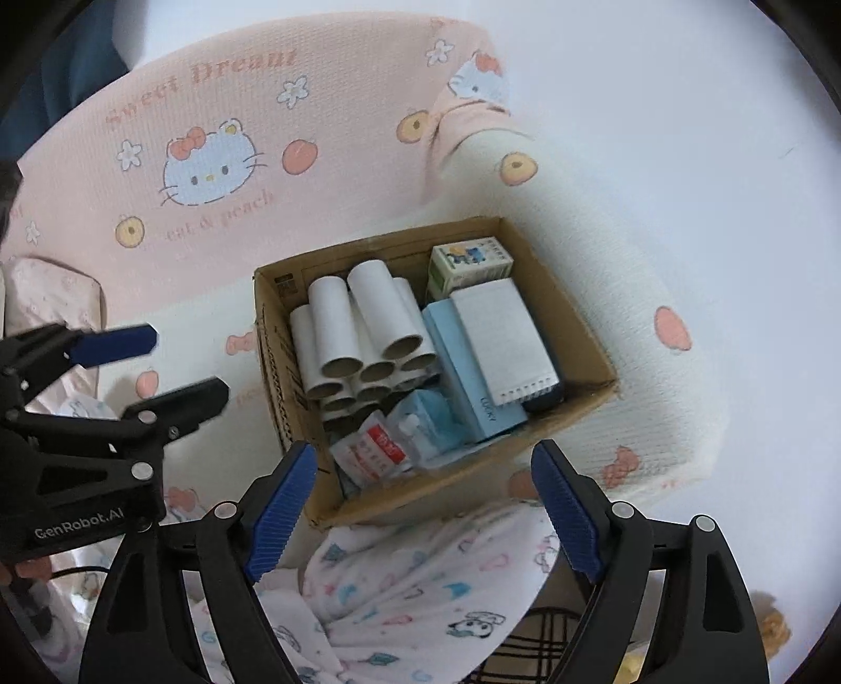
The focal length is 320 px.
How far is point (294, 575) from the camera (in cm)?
29.7
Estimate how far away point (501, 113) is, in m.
0.446
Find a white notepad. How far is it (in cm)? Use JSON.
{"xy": [500, 337], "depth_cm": 33.5}
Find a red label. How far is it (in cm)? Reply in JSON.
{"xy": [381, 445], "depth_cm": 36.0}
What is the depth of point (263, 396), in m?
0.457
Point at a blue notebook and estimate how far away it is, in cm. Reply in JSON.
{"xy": [463, 369], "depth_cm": 33.2}
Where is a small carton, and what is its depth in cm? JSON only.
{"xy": [471, 263], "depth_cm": 35.1}
